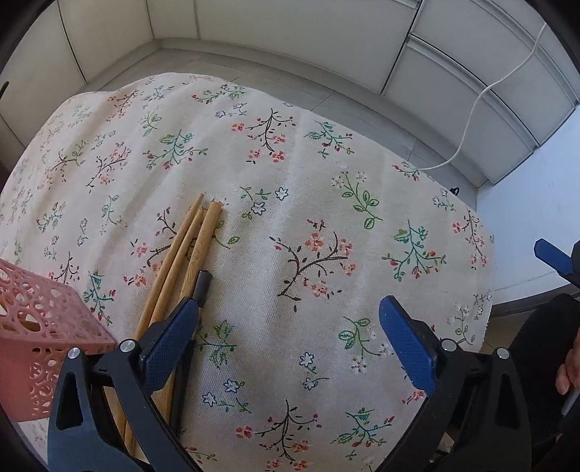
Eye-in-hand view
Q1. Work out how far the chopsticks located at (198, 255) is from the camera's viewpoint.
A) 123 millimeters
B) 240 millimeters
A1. A

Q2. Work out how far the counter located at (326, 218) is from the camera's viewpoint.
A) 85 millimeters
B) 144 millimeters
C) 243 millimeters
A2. B

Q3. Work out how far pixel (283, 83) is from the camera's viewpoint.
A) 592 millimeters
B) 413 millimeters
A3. A

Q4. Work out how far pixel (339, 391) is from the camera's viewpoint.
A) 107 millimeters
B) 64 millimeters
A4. A

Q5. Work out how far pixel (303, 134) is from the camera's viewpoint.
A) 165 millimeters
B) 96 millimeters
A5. A

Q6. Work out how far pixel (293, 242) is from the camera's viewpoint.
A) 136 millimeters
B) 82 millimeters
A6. A

